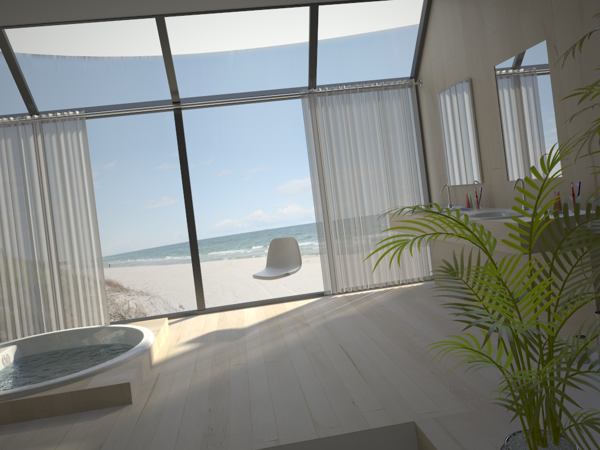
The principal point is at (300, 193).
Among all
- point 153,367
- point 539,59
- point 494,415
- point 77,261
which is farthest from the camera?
point 77,261

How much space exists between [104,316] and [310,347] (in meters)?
2.37

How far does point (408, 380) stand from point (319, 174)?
2738 millimetres

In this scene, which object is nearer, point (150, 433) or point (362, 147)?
point (150, 433)

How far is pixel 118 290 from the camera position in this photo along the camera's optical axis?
1439 cm

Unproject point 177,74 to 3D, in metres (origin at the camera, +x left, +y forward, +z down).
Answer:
(3.58, 15.19, -3.49)

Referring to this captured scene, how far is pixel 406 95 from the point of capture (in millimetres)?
5328

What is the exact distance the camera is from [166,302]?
14905mm

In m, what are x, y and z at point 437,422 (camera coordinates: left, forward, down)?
(-0.61, 2.29, 1.01)

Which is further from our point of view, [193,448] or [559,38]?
[559,38]

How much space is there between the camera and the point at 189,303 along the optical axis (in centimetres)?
1509

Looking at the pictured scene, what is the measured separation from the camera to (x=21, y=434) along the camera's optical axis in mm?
2707

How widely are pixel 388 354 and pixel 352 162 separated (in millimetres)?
2370

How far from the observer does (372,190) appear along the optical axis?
17.3ft

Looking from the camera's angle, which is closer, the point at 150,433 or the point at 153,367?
the point at 150,433

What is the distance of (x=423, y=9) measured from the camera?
4941mm

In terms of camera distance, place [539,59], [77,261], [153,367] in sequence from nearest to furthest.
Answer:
[539,59], [153,367], [77,261]

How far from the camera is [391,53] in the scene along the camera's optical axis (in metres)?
15.2

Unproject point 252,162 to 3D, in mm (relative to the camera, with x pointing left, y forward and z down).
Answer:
(1407, 15469, -950)

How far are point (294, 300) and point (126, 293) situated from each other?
10.6 metres

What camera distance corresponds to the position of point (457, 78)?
450 cm

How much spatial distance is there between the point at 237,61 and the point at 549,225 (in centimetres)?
1462

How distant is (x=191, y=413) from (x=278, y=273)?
2.10 meters
